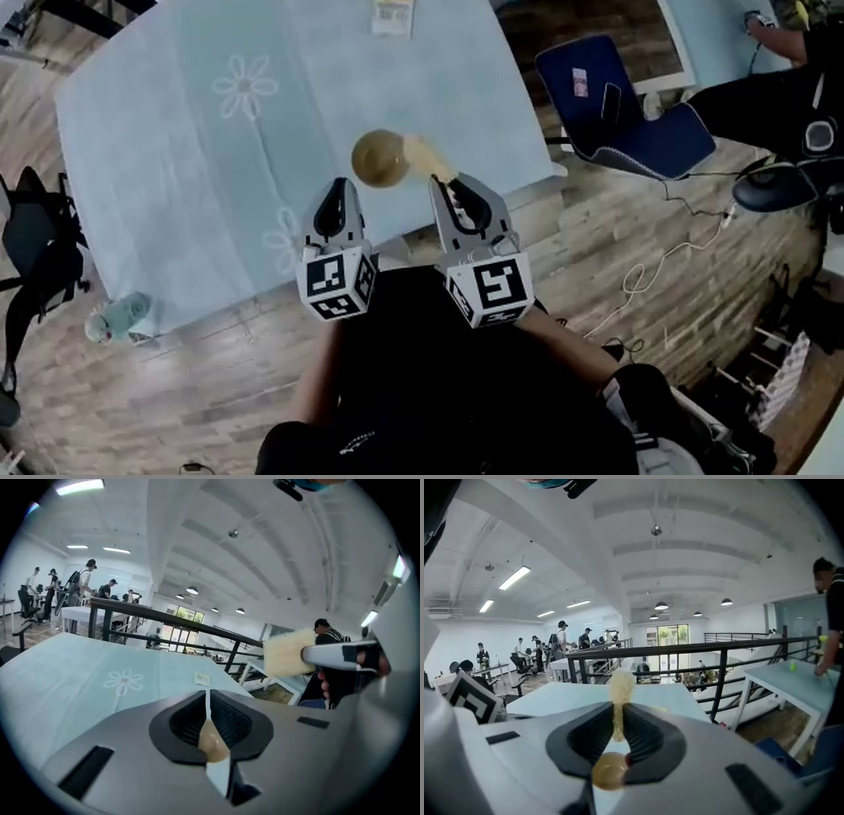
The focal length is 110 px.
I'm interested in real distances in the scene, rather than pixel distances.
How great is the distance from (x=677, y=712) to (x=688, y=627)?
6.63 meters

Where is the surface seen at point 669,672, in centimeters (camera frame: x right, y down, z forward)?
(32.0, 22.2, 94.5)

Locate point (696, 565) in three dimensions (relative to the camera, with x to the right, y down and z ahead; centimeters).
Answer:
(247.5, -312.0, 339.9)

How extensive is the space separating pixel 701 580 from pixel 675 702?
5934mm

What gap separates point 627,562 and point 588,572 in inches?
99.88

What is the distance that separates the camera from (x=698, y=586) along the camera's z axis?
486.5cm

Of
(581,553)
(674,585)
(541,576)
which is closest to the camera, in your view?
(581,553)

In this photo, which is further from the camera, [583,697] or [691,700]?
[583,697]

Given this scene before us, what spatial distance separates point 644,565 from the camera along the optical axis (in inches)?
135.37

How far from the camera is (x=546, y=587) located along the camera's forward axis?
3.15m

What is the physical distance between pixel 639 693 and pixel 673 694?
8.18 inches

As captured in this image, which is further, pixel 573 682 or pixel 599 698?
pixel 573 682

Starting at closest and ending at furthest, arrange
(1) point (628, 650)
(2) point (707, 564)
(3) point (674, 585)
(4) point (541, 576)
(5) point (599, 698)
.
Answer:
(5) point (599, 698) → (1) point (628, 650) → (4) point (541, 576) → (2) point (707, 564) → (3) point (674, 585)

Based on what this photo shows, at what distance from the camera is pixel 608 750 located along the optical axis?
0.27 metres

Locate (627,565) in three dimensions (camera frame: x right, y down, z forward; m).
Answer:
(-0.171, -2.846, 3.287)

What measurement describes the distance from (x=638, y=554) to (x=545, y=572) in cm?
300.0

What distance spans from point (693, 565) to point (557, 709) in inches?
211.97

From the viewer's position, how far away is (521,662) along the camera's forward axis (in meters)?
2.62

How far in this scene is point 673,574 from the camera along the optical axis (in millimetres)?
3908

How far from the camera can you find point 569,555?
897 mm

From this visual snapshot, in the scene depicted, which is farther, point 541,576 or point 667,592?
point 667,592

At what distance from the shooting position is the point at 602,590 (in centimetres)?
206.1

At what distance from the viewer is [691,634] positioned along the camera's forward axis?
20.219 feet
